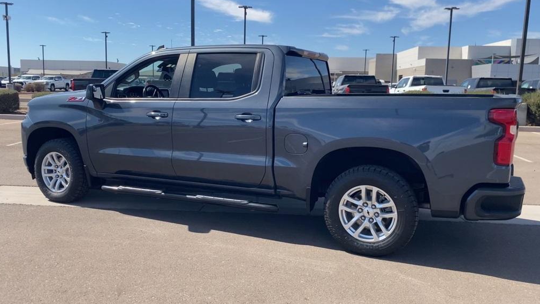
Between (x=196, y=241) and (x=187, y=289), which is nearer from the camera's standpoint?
(x=187, y=289)

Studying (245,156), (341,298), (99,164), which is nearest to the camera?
(341,298)

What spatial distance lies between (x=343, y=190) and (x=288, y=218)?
1.45 metres

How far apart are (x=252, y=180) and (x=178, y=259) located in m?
1.09

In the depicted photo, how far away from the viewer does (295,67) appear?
4.91m

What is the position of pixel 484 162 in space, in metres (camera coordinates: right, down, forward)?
(1.82, 0.09, 3.75)

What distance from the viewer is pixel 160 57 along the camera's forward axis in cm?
514

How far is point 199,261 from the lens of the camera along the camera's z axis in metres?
4.03

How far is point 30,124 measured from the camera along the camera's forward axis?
18.3 ft

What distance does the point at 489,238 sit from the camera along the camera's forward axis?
15.6 feet

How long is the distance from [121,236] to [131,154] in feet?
3.23

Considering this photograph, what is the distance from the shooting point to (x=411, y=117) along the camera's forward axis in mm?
3907

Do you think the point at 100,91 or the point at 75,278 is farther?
the point at 100,91

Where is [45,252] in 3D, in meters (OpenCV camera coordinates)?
(-2.12, 0.94, 4.18)

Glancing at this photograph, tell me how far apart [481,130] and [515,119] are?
1.03 ft

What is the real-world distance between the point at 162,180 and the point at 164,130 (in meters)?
0.61

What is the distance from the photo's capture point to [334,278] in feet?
12.3

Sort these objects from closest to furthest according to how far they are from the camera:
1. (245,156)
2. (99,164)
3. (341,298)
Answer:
(341,298), (245,156), (99,164)

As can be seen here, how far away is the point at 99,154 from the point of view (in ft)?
17.3

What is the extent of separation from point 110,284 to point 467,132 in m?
3.20

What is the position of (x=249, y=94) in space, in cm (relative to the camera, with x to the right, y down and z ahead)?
(-22, -60, 456)

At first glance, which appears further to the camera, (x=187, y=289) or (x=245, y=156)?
(x=245, y=156)

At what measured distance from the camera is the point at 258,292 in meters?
3.47
